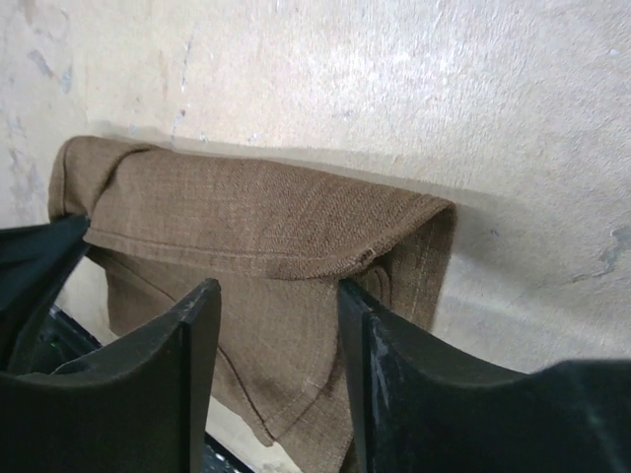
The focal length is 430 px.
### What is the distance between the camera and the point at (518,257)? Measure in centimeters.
about 15.1cm

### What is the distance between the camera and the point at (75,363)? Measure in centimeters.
about 7.4cm

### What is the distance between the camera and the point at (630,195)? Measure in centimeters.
about 12.8cm

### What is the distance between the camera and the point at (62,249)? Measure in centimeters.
about 26.6cm

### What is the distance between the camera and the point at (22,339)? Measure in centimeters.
about 25.2cm

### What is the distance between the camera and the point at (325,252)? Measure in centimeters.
about 16.2cm

